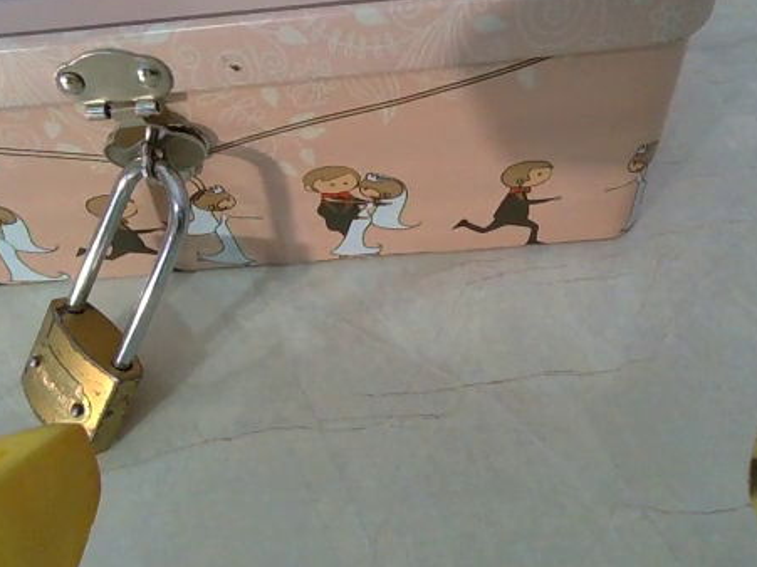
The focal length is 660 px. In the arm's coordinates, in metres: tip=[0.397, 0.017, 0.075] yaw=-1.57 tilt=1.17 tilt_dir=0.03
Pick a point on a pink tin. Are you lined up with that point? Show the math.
Pink tin: pixel (422, 14)
Going straight down, the gripper lands at: (440, 562)
Offset right in the picture: about 0.002 m
Offset up in the picture: about 0.074 m
Picture right, in the arm's axes = (cos(yaw), sin(yaw)) = (cos(-1.57), sin(-1.57)) = (0.001, -1.000)
Picture up, in the arm's axes = (-sin(yaw), cos(yaw)) = (1.000, 0.001)
Move = offset right * picture right + offset up * picture up = 0.002 * (0.001, -1.000) + 0.074 * (1.000, 0.001) = (0.074, -0.002) m
Goal = tip + move = (0.397, 0.017) + (0.074, -0.002) = (0.471, 0.015) m
Length of the move = sqrt(0.074^2 + (-0.002)^2) = 0.074 m
Lined up (within 0.02 m)? 0.074 >= 0.02, so no
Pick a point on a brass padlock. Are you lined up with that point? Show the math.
Brass padlock: pixel (81, 374)
Going straight down, the gripper lands at: (440, 562)
Offset right in the picture: about -0.080 m
Offset up in the picture: about 0.035 m
Picture right, in the arm's axes = (cos(yaw), sin(yaw)) = (cos(-1.57), sin(-1.57)) = (0.001, -1.000)
Picture up, in the arm's axes = (-sin(yaw), cos(yaw)) = (1.000, 0.001)
Move = offset right * picture right + offset up * picture up = -0.080 * (0.001, -1.000) + 0.035 * (1.000, 0.001) = (0.035, 0.080) m
Goal = tip + move = (0.397, 0.017) + (0.035, 0.080) = (0.432, 0.097) m
Length of the move = sqrt(0.035^2 + 0.080^2) = 0.087 m
Lined up (within 0.02 m)? 0.087 >= 0.02, so no
